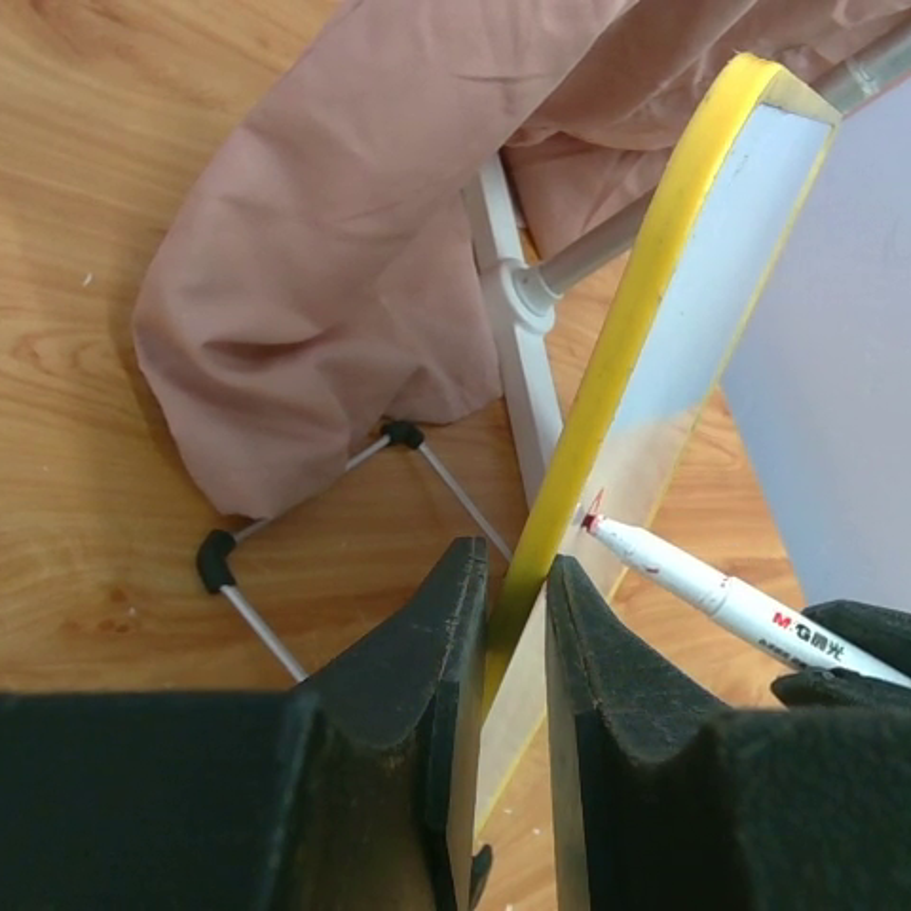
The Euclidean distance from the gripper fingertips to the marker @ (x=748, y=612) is 0.045 m.
